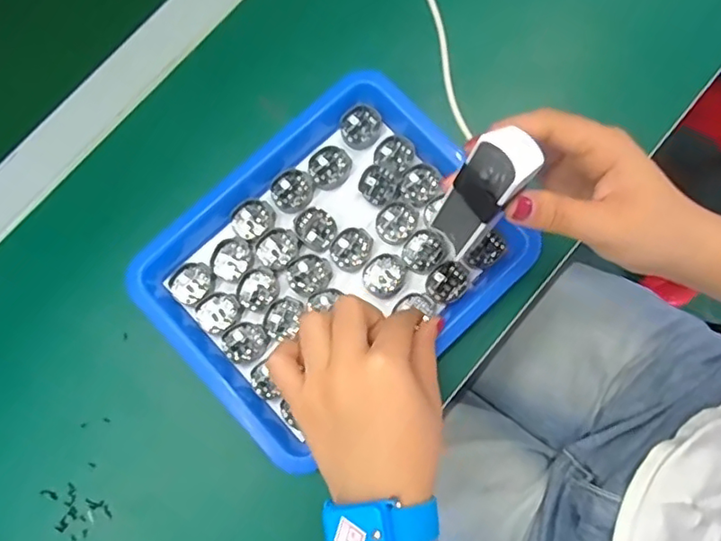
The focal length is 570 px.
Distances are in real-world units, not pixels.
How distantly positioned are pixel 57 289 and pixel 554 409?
1.350ft

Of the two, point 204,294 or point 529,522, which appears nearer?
point 204,294

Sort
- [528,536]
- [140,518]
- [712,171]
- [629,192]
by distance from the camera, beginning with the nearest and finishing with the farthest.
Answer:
[629,192] → [140,518] → [528,536] → [712,171]

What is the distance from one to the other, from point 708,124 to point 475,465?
0.531 metres

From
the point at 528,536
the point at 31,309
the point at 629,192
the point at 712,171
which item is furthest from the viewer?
the point at 712,171

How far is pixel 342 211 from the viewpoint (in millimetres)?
378

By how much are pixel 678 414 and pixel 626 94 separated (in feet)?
0.966

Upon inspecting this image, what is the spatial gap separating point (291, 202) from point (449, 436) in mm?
250

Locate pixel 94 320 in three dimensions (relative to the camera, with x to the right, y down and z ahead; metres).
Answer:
(-0.182, 0.034, 0.388)

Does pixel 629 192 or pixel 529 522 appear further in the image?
pixel 529 522

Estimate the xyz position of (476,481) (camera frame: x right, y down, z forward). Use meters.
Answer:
(0.096, 0.174, 0.469)

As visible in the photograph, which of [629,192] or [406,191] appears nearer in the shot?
[629,192]

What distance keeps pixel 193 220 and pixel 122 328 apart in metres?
0.087

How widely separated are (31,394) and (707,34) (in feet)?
1.901

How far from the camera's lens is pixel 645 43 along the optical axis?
49.8 cm

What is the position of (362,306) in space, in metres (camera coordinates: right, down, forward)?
(0.001, 0.021, 0.323)

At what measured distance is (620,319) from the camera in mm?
482

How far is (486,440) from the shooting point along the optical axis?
0.499 meters

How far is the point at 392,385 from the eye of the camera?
28.2cm

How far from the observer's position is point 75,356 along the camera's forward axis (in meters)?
0.380

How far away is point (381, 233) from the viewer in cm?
37.6

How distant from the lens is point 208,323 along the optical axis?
0.364 m

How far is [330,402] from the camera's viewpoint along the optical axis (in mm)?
293
